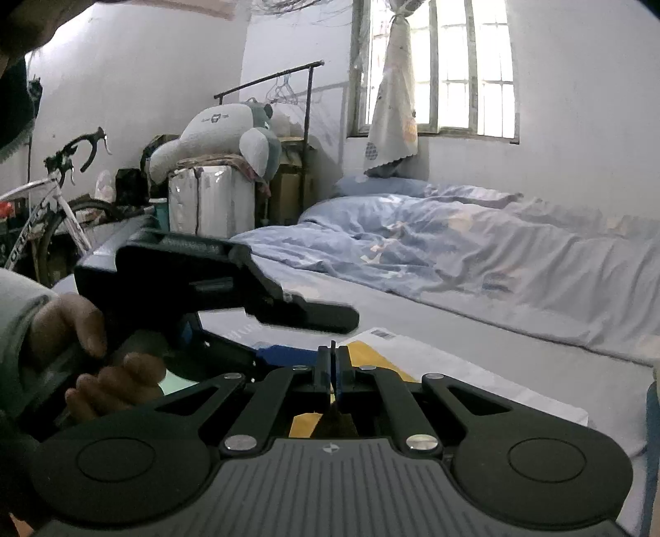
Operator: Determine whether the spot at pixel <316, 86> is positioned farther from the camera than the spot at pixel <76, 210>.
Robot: Yep
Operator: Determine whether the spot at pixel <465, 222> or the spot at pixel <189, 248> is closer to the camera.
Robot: Between the spot at pixel <465, 222> and the spot at pixel <189, 248>, the lens is nearest to the spot at pixel <189, 248>.
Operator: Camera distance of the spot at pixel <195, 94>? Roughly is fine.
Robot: In camera coordinates, the spot at pixel <195, 94> has a depth of 1889 millimeters.
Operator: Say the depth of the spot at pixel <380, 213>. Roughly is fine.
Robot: The distance between the camera and the spot at pixel <380, 213> comes out to 1156 millimeters.
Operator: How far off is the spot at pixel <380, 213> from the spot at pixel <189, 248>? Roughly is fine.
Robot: Going straight from the spot at pixel <189, 248> to the spot at pixel <380, 213> covers 1067 millimeters.
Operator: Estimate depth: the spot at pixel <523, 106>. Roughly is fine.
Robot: Seen from the camera, the spot at pixel <523, 106> lies at a depth of 1027 millimeters.
